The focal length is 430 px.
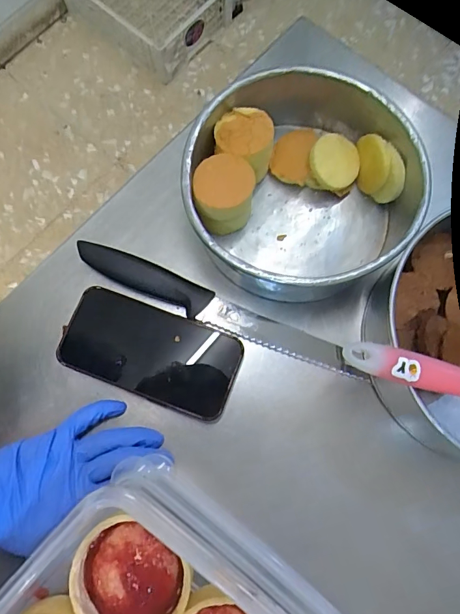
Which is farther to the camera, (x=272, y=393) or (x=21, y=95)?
(x=21, y=95)

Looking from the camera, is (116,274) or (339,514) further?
(116,274)

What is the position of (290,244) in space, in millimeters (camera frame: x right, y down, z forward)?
(55, -57, 391)

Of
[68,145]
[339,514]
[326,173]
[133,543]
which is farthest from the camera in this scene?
[68,145]

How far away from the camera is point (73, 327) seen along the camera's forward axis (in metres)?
0.36

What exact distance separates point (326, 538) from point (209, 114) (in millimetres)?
349

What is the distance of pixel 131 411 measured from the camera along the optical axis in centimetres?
36.1

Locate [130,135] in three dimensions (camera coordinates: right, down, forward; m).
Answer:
(-0.296, -0.509, 1.280)

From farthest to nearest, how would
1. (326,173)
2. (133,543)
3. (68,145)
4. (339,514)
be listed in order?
(68,145) > (326,173) > (339,514) > (133,543)

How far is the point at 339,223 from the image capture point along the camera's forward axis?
1.293 ft

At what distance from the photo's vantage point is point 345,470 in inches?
13.75

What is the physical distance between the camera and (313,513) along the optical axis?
0.34m

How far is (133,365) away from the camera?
1.198 feet

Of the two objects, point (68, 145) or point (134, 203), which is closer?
point (134, 203)

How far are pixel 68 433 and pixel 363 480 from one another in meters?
0.24

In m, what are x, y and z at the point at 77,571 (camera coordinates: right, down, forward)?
(-0.086, 0.149, 0.242)

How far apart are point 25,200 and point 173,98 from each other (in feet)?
1.74

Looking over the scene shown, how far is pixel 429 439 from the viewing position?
0.35 meters

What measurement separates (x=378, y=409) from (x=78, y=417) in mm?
247

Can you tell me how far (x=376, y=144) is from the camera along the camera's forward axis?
0.36 m

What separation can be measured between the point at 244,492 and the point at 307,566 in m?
0.07

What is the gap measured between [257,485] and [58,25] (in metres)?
1.47

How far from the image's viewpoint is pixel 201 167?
345mm
